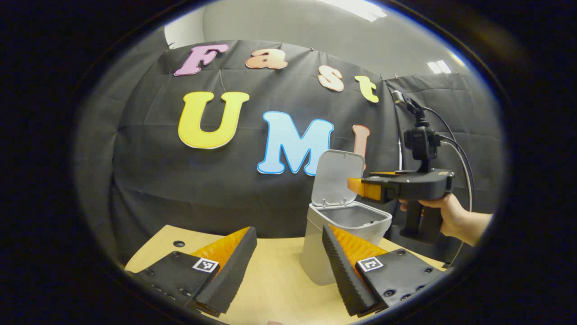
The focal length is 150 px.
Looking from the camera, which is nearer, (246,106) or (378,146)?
(246,106)

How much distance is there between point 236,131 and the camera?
2.095ft

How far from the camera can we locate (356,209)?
50.1cm

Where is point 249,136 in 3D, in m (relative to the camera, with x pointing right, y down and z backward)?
(-0.179, -0.164, -0.659)

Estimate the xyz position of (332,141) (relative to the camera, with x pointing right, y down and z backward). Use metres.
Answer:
(0.262, -0.163, -0.782)

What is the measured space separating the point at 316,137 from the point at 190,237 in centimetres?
90.6

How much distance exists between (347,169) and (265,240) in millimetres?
569

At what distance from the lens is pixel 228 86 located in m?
0.610

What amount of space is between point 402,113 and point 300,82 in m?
1.016

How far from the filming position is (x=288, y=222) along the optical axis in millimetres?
733

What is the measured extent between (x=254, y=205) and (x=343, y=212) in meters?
0.420

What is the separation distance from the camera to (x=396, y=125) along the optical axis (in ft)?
3.196

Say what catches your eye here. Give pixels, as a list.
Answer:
- bench (275, 289)

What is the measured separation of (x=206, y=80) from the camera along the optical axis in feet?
1.870

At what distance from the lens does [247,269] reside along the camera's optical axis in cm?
40.8

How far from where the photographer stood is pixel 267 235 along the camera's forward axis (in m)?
0.705

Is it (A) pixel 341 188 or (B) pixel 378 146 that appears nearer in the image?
(A) pixel 341 188

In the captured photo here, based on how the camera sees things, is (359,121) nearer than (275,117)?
No
